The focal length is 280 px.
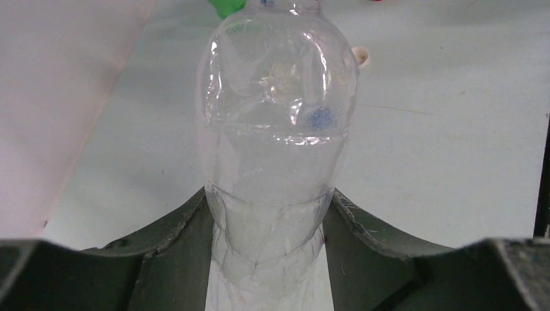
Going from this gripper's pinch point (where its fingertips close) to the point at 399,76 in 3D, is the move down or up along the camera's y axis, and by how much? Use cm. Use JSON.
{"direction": "up", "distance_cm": 11.3}

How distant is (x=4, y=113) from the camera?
47.3cm

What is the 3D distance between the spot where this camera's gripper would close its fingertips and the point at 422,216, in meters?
0.196

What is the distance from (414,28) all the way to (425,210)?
0.226 metres

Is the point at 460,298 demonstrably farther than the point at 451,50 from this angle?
No

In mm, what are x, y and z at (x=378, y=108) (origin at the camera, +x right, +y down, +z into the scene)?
(120, -56, 329)

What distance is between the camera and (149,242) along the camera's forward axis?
73 mm

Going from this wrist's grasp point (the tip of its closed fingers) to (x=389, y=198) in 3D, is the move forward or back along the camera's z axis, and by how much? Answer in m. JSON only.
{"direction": "forward", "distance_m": 0.143}

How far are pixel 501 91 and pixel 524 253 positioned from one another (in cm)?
32.4

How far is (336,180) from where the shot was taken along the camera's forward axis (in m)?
0.323

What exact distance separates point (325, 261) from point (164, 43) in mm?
526

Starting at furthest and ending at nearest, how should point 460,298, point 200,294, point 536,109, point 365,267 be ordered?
point 536,109 → point 200,294 → point 365,267 → point 460,298

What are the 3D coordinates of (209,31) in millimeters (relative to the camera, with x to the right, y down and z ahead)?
(-126, -234, 519)

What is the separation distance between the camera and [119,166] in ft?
1.640

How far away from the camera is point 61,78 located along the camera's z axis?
0.532 m

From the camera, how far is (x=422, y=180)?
0.285 meters

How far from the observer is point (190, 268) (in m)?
0.091

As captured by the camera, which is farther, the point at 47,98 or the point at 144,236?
the point at 47,98

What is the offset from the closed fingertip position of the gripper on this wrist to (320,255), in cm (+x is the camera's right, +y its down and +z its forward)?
(5.0, 9.1, 15.4)

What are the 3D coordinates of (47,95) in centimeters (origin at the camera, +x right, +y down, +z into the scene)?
(-43.1, -11.4, 51.8)

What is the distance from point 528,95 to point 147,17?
2.366 feet

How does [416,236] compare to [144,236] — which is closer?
[144,236]

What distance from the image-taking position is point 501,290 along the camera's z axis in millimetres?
38

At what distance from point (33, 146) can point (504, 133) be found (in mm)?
717

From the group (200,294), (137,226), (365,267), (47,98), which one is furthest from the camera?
(47,98)

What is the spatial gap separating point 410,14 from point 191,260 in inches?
15.46

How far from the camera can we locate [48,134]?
530 mm
